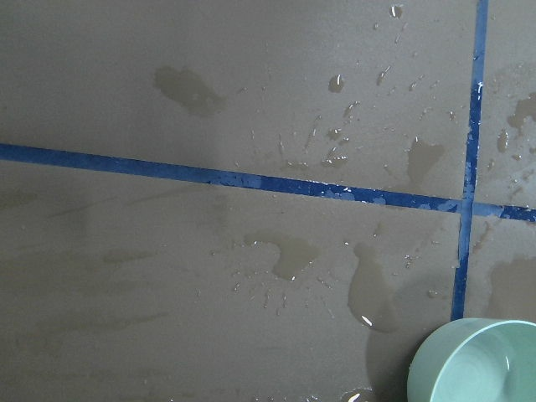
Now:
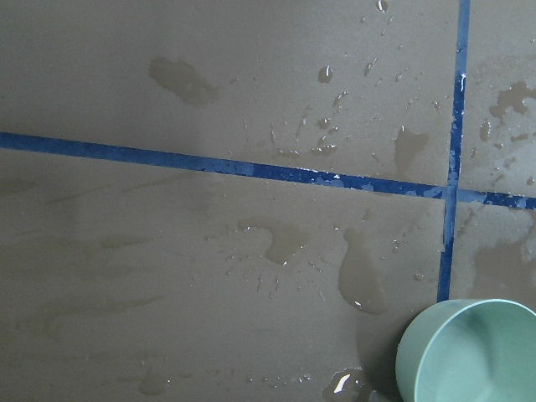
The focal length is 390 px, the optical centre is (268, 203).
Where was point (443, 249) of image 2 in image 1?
[458, 266]
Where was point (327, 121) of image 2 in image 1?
[337, 131]
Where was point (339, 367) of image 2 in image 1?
[348, 387]
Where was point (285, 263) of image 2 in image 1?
[292, 279]
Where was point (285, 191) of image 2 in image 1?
[293, 204]
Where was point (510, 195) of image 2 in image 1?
[528, 209]
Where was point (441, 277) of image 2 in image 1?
[456, 294]
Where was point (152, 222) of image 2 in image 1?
[156, 236]
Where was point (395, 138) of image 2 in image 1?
[409, 149]
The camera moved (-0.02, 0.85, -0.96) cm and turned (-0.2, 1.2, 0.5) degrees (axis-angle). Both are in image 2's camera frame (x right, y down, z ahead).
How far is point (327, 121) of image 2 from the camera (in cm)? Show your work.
Same point in image 1: (337, 131)
Lens distortion: small
Corrected for the turn = (337, 131) rotated by (0.2, -1.2, -0.5) degrees = (328, 129)
Shift in y = 129 - 121 = 8 px, too small to triangulate
Estimated depth ~ 28.9 cm
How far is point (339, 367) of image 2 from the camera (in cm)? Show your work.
Same point in image 1: (348, 387)
Lens distortion: small
Corrected for the turn = (348, 387) rotated by (0.2, -1.2, -0.5) degrees = (341, 384)
Shift in y = 384 - 367 = 17 px
Pixels from centre = 384 - 203 = 181 px
Depth = (focal length * move down - pixels from centre * move ahead) / shift = (390 * 0.85 - 181 * (-0.96)) / 17 = (331.5 - (-173.76)) / 17 = 505.26 / 17 = 29.7 cm
